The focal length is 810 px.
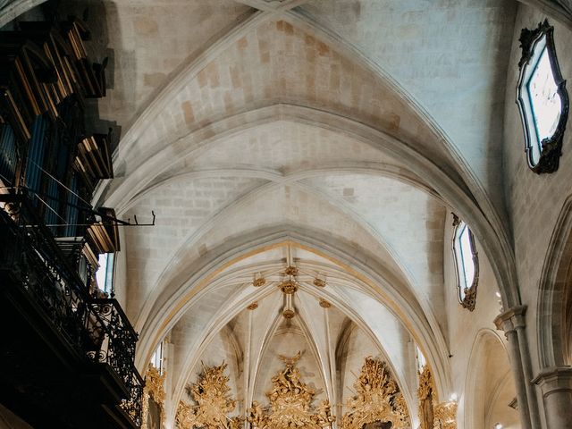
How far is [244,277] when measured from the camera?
24.9 metres

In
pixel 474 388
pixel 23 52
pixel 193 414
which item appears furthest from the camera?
pixel 193 414

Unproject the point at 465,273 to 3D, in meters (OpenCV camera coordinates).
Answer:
(4.28, 1.42, 19.34)

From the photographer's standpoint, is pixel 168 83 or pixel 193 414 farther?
pixel 193 414

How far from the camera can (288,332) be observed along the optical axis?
1178 inches

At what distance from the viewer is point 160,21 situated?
1494cm

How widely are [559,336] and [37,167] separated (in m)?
8.91

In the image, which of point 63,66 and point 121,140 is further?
point 121,140

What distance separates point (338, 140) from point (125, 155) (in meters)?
5.04

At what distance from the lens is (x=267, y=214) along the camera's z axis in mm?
22094

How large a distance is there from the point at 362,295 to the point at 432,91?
424 inches

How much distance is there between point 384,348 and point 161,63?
1325cm

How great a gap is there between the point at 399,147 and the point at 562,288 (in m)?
4.84

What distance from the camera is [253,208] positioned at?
21.7 m

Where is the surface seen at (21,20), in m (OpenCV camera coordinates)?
(-4.25, -3.12, 13.01)

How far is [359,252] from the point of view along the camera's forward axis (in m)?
22.3

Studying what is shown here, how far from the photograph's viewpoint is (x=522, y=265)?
14.9 m

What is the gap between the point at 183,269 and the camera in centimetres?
2191

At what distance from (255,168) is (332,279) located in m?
6.36

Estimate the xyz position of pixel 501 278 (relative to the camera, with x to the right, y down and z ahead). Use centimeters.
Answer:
(407, 121, 1529)

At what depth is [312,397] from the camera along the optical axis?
2909cm

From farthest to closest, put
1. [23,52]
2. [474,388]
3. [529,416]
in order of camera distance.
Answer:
[474,388] > [529,416] > [23,52]

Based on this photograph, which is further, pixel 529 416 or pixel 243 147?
pixel 243 147
